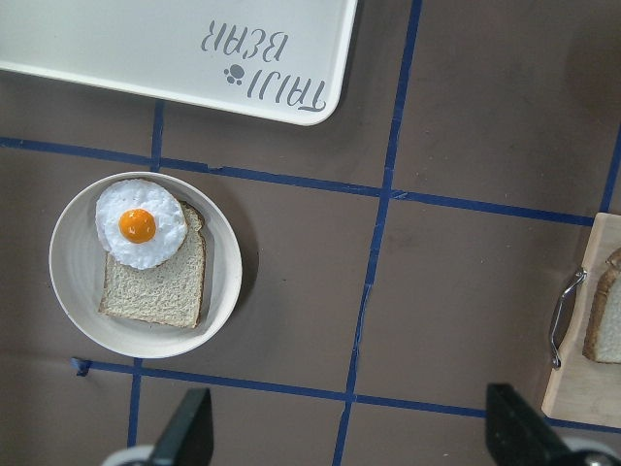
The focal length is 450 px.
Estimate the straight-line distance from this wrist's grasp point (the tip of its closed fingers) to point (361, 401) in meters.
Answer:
0.390

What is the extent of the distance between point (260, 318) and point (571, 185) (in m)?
0.365

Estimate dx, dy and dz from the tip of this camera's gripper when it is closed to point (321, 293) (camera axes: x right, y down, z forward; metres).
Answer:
(-0.005, 0.011, 0.338)

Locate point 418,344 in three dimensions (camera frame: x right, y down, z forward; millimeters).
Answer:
(116, 130, 509)

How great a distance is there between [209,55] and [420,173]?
248mm

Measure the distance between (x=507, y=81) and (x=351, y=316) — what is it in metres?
0.298

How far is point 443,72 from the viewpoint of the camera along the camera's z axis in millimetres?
456

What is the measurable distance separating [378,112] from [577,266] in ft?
0.910

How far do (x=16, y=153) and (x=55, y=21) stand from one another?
0.464ft

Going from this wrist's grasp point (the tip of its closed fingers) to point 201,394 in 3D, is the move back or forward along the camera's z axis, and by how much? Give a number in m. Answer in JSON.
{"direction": "back", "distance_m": 0.021}

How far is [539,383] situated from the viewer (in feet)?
1.699

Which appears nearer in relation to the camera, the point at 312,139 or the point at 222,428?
the point at 312,139

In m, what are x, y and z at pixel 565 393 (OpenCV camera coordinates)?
(0.281, 0.185, 0.504)

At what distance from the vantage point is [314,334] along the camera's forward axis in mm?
506

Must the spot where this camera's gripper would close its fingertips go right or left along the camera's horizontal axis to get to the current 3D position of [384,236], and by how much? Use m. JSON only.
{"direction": "right", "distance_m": 0.063}

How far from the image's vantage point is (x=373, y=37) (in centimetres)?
45.0

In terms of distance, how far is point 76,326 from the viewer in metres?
0.505

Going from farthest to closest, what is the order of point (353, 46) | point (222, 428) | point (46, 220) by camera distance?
point (222, 428) > point (46, 220) > point (353, 46)

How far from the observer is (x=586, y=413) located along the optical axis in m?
0.508

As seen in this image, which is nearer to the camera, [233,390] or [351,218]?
[351,218]

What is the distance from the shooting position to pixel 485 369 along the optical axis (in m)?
0.514

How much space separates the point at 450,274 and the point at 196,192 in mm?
285

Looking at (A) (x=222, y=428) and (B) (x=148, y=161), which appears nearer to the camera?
(B) (x=148, y=161)

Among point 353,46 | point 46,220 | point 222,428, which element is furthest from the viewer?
point 222,428

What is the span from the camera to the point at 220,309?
480mm

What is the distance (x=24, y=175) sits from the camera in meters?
0.474

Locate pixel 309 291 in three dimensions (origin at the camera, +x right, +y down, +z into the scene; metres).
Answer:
(-0.008, 0.068, 0.497)
